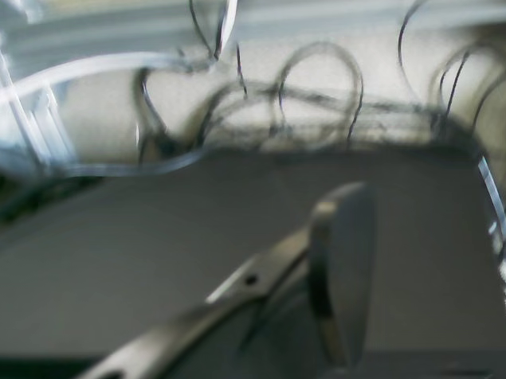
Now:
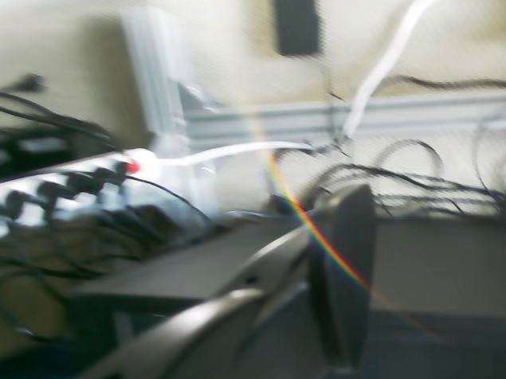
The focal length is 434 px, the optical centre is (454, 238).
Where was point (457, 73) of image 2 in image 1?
out of view
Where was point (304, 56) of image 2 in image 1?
out of view
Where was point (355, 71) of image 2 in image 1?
out of view
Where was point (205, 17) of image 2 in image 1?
out of view
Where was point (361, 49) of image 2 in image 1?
out of view
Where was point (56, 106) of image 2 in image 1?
out of view
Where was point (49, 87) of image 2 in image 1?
out of view
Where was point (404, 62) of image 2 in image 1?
out of view
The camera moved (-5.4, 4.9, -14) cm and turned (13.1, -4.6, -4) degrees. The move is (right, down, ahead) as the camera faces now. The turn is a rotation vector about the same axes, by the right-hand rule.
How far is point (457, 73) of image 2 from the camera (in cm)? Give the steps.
Same point in image 1: out of view, so can't triangulate
Depth by eye ≈ 48.8 cm
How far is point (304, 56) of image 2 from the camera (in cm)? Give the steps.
Same point in image 1: out of view, so can't triangulate
Depth by eye ≈ 50.2 cm
